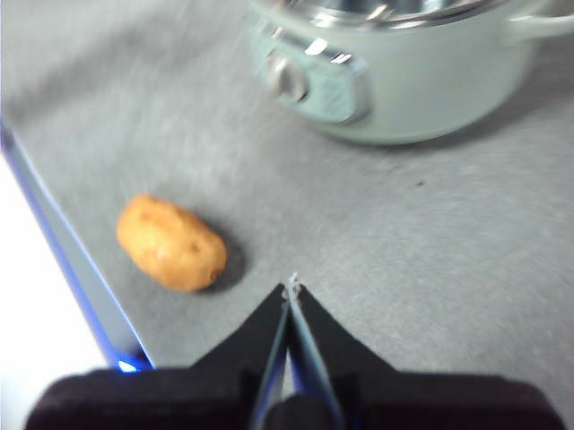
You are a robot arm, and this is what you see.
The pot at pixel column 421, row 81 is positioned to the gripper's right.
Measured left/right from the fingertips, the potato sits 8.9 cm to the left.
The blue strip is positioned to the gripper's left.
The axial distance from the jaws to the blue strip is 21.2 cm.
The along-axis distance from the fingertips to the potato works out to 15.5 cm.
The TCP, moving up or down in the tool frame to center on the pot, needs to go 5.7 cm up.
